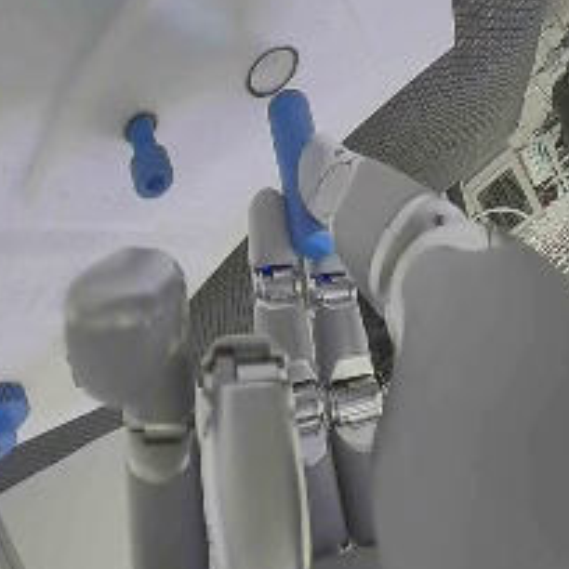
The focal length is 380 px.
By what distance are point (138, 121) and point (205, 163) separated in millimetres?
46

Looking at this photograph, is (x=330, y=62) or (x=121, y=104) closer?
(x=121, y=104)

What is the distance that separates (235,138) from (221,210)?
50 millimetres

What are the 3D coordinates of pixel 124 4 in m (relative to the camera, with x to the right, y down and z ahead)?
(-0.045, -0.057, 0.088)

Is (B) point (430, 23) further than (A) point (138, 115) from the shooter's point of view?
Yes

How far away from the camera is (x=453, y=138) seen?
13.73 inches

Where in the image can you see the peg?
[291, 163]

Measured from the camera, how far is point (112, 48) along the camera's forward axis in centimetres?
9.7

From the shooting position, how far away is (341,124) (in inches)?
8.01

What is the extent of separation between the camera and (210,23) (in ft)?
0.355

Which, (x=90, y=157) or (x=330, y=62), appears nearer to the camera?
(x=90, y=157)

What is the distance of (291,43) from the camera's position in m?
0.133

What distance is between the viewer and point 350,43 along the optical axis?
150mm

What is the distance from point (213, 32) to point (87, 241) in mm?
89

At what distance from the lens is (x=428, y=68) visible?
0.209 meters

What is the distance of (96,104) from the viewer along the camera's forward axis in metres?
0.109

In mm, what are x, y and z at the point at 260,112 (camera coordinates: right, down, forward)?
(-12, -58, 159)

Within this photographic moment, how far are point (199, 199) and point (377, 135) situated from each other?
13.4cm
